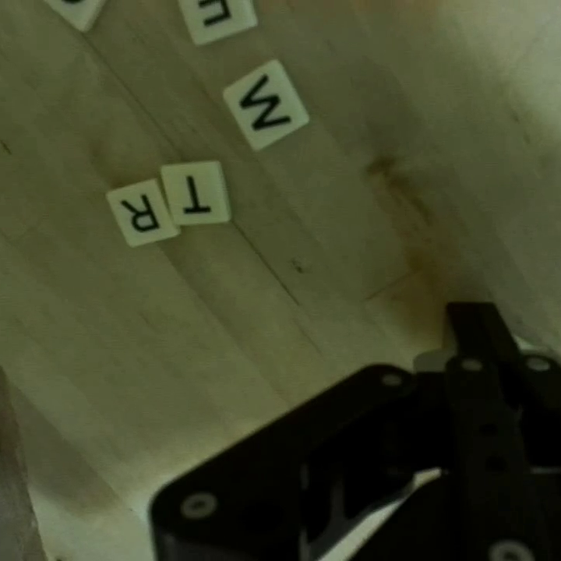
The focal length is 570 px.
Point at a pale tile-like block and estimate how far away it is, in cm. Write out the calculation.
Location: (192, 180)
Edge pixels: (190, 163), (202, 225)
Size in pixels = sqrt((202 - 190)^2 + (225 - 163)^2) = 63 px
True size: about 1.9 cm
Distance = focal length * true size / size in pixels = 570 * 1.9 / 63 = 17.2 cm
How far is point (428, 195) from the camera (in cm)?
16.4
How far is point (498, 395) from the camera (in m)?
0.111
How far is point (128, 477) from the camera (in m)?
0.233
